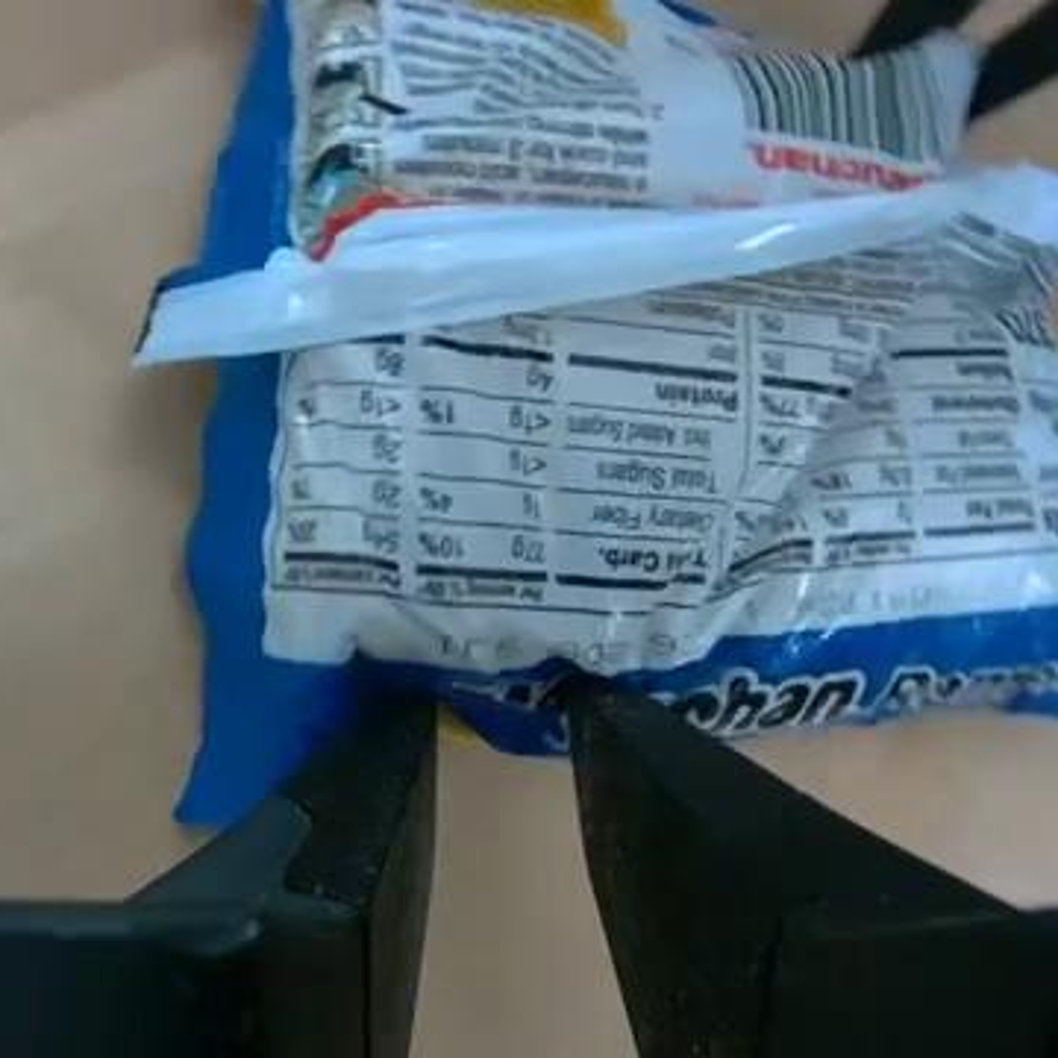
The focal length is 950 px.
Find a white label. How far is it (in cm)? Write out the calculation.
Pixel: (603, 483)
Edges: (651, 295), (706, 650)
Apparent span = sqrt((706 - 651)^2 + (650 - 295)^2) = 359 px
True span ≈ 4.0 cm
Depth = focal length * true span / apparent span = 950 * 4.0 / 359 = 10.6 cm
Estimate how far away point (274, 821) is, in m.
0.069
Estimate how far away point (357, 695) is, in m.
0.101
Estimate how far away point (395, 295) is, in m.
0.098
